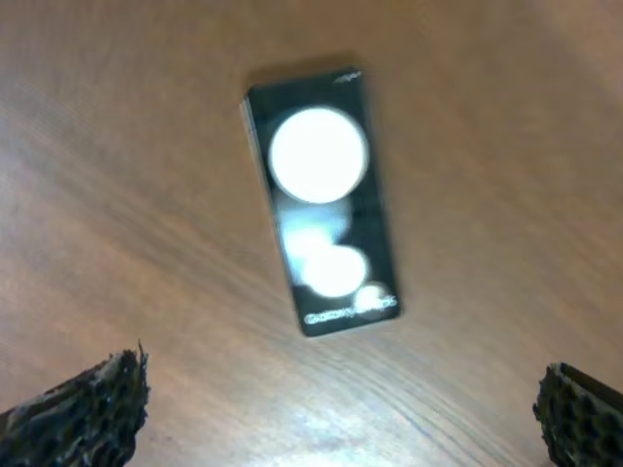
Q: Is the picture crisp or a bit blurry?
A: It is a bit blurry, with soft edges throughout.
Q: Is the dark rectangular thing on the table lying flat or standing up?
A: Lying flat
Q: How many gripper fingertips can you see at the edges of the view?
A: Two
Q: Estimate the camera's range to the flat black glossy phone located at (322,206). Use cm. No need to be exact.
A: about 27 centimetres
Q: Give me the direct distance from the flat black glossy phone located at (322,206) to the surface at (242,357). Use cm. No need to be exact.
A: about 12 centimetres
Q: What is the distance between the camera and the surface at (31,131) in cm? No need to be exact.
A: about 26 centimetres
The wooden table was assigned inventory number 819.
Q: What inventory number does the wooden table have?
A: 819
